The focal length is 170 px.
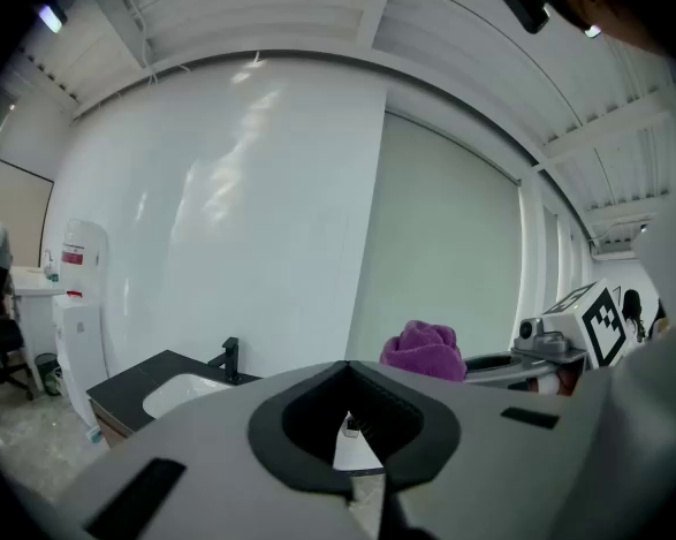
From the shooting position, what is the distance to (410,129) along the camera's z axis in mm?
1061

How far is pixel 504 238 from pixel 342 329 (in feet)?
5.168

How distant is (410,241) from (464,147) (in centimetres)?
107.0

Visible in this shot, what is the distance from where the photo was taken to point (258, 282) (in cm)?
74.0

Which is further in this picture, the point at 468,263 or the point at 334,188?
the point at 468,263

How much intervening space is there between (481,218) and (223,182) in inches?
68.58

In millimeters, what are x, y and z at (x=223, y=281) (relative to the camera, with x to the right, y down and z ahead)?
(-523, 49, 722)

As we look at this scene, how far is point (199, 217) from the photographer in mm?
720

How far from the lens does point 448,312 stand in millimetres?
1041

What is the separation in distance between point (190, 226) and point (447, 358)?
1053 millimetres

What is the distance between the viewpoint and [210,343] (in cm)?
69.7

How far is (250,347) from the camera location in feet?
2.357

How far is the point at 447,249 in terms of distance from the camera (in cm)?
105.5

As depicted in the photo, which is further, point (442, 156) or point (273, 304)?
point (442, 156)

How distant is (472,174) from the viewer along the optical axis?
1116 millimetres

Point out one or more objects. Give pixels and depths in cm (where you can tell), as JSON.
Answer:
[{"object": "cloth", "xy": [423, 347]}, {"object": "faucet", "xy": [232, 358], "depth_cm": 63.3}]

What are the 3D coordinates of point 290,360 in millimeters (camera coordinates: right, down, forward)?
(-223, 421, 735)

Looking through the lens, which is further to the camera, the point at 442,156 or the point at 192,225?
the point at 442,156
